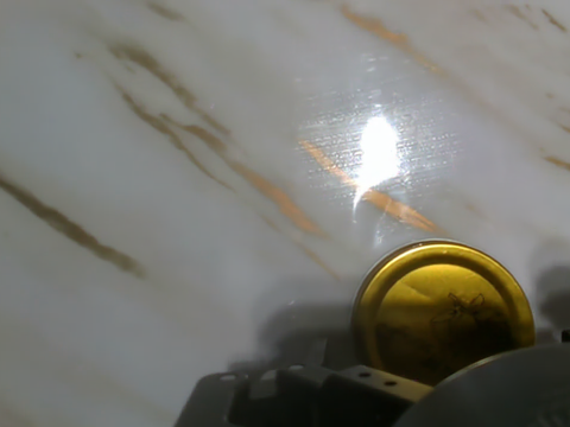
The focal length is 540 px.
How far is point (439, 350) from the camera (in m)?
0.210
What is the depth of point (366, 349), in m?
0.209
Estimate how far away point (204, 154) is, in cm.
22.2
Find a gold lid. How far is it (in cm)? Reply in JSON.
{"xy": [442, 308], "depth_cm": 21.0}
